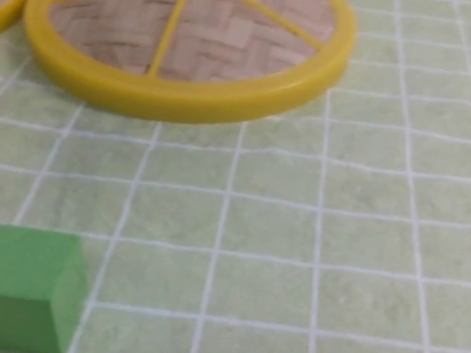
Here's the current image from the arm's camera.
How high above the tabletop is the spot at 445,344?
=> 0.0 centimetres
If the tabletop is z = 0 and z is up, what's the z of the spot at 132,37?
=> 2.5 centimetres
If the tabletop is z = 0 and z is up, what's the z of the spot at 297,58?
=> 1.8 centimetres
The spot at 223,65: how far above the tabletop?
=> 2.0 centimetres
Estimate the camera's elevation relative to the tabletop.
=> 21.6 centimetres
